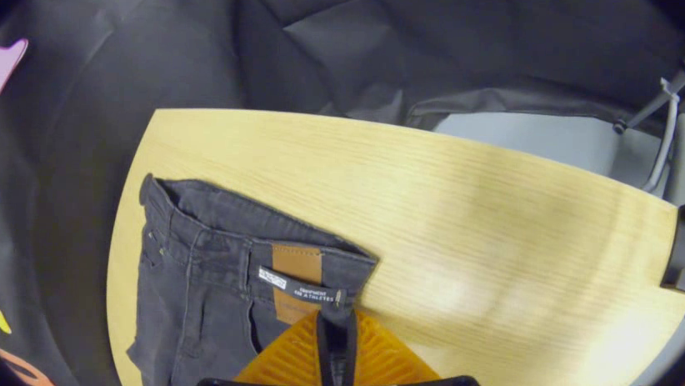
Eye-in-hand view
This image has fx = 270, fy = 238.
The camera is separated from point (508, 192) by 12.8 centimeters.
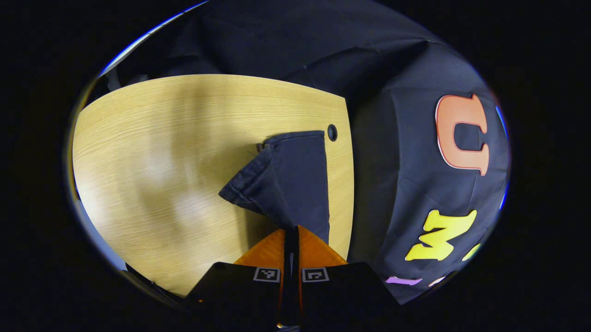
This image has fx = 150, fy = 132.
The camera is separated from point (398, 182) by 40.8 centimeters.
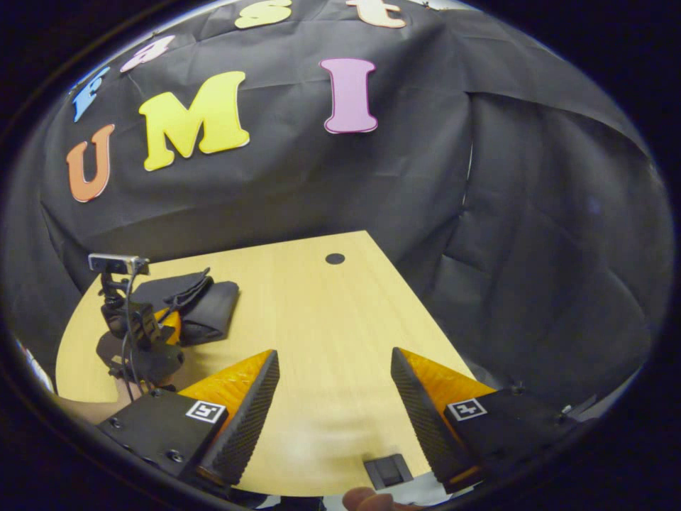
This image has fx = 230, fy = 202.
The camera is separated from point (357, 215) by 74.9 centimeters.
